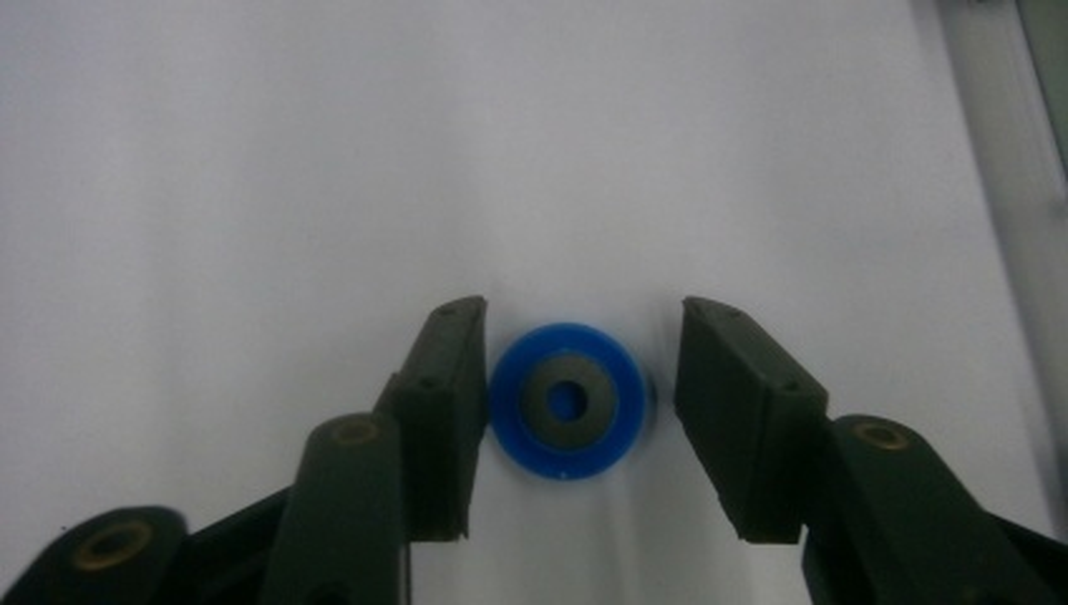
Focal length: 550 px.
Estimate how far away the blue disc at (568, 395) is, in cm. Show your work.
Actual span ≈ 2.9 cm
Opposite edges: (568, 323), (568, 477)
Apparent span = 477 - 323 = 154 px
Depth = focal length × actual span / apparent span = 550 × 2.9 / 154 = 10.4 cm
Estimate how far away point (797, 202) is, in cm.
11.2
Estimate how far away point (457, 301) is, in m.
0.10
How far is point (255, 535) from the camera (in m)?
0.06
